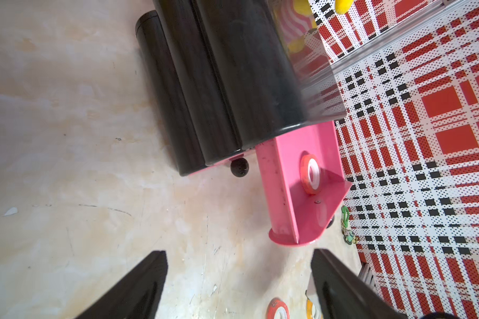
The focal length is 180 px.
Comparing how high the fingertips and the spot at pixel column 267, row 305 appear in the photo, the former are higher.
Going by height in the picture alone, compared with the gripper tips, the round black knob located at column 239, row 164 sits higher.
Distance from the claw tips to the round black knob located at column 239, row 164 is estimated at 19.4 centimetres.
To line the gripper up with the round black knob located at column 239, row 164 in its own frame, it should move 0.3 centimetres to the right and 5.0 centimetres down.
